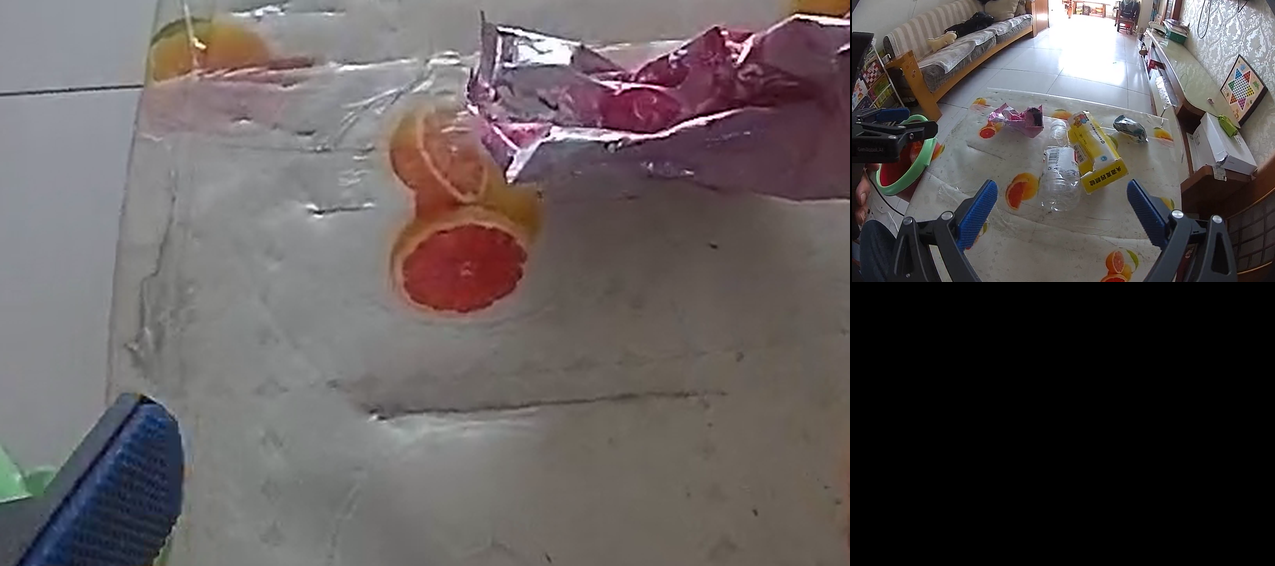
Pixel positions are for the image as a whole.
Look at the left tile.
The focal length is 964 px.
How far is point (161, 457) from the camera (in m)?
0.104
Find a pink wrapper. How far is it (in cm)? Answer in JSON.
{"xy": [696, 108], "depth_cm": 29.3}
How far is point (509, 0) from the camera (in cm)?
35.1
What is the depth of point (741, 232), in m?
0.301
